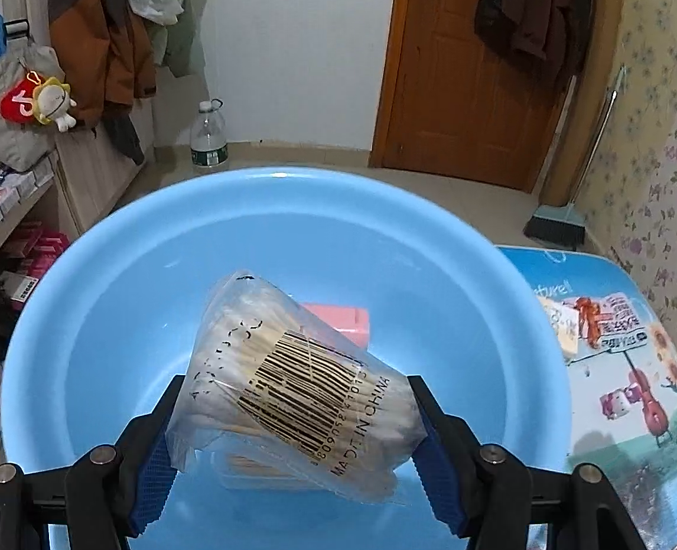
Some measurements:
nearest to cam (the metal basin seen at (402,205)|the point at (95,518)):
not in view
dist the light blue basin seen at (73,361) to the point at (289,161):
1.56 meters
